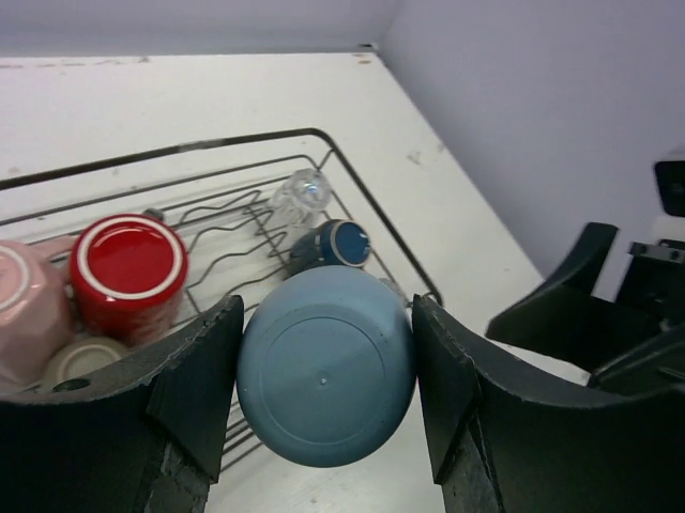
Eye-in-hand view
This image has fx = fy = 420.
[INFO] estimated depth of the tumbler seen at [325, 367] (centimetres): 12.2
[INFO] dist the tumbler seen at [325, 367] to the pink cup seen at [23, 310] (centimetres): 22.8
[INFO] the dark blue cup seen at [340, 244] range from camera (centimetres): 41.6
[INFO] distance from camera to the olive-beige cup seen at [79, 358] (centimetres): 29.7
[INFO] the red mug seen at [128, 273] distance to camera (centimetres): 30.9
